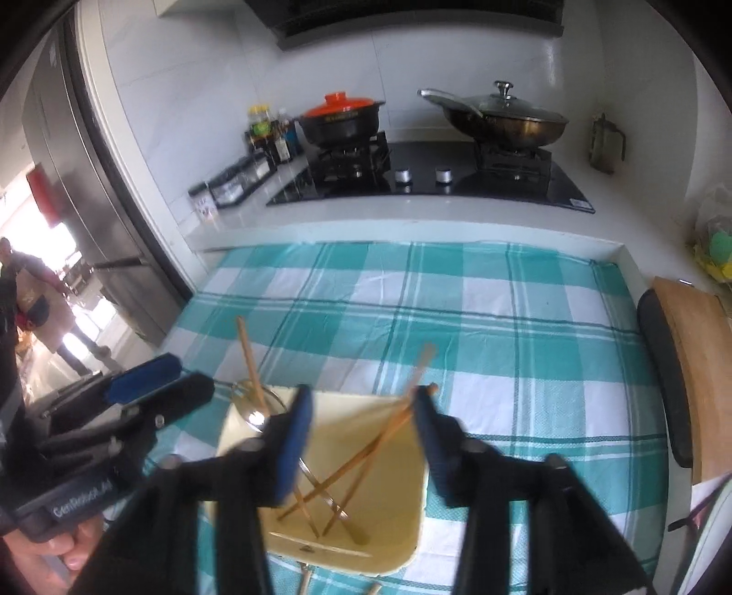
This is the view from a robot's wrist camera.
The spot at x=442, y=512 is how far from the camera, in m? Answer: 0.222
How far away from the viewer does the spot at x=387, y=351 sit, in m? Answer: 0.361
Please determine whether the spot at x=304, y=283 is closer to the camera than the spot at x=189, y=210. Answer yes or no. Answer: yes
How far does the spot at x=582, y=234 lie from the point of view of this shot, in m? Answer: 0.363
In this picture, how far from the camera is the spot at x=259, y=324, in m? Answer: 0.441
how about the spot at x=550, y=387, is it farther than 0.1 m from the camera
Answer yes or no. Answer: yes
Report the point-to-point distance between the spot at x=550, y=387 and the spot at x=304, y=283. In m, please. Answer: 0.416
